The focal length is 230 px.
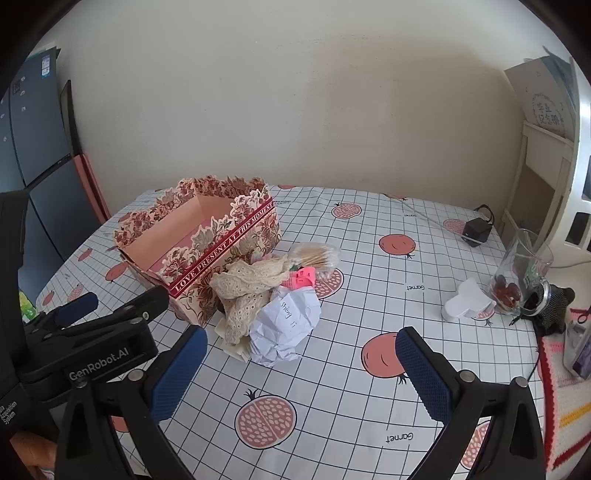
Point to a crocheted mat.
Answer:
(565,399)

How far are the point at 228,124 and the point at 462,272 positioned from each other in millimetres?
739

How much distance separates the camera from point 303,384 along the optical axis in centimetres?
23.1

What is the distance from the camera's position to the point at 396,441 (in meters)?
0.17

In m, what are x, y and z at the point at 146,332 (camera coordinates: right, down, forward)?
(-0.073, 0.034, 0.086)

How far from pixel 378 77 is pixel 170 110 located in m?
0.72

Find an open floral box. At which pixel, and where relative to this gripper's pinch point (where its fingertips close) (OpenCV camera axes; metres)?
(222, 255), offset (-0.109, -0.044, 0.174)

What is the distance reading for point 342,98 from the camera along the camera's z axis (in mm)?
461

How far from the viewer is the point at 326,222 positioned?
463 millimetres

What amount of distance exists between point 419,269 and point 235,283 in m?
0.29

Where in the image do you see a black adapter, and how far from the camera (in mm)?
[477,229], 346 mm

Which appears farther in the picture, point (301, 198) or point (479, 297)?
point (301, 198)

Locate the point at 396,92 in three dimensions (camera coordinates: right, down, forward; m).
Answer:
(0.236, -0.407, 0.402)

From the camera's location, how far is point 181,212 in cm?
45.4

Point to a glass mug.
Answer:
[521, 270]

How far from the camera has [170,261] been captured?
232 millimetres

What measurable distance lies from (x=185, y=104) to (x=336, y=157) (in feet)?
1.87

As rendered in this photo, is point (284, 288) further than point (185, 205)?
No

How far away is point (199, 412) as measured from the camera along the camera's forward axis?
0.20 metres

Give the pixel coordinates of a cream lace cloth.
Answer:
[251,284]

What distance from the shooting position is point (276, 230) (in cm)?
41.4

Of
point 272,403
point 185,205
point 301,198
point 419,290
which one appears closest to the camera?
point 272,403
